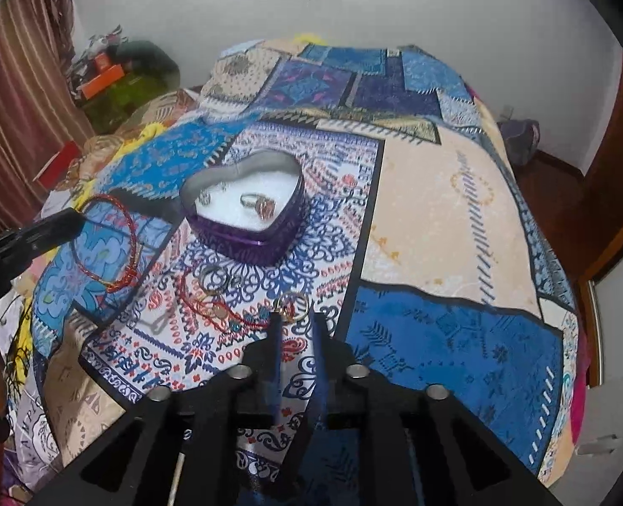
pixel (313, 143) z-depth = 11 inches
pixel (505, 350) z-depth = 5 inches
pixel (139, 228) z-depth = 8 inches
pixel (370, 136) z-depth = 11 inches
